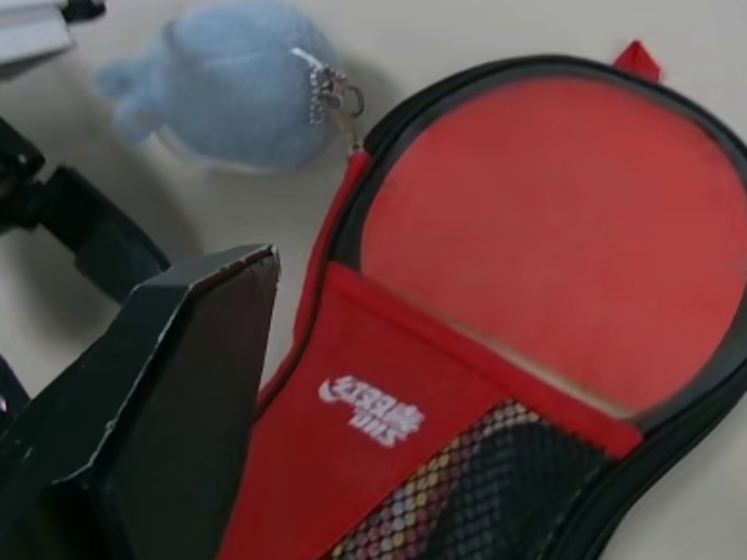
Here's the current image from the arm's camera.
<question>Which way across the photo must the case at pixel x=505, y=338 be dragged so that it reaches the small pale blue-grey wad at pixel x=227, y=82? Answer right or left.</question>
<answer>left</answer>
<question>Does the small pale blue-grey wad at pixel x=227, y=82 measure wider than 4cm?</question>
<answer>Yes.</answer>
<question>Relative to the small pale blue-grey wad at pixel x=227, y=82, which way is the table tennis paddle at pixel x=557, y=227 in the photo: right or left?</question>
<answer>right</answer>
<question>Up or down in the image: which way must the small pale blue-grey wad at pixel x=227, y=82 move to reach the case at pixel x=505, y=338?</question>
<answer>down</answer>
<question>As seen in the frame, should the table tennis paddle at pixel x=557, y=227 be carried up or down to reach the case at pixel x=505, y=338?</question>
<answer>down</answer>
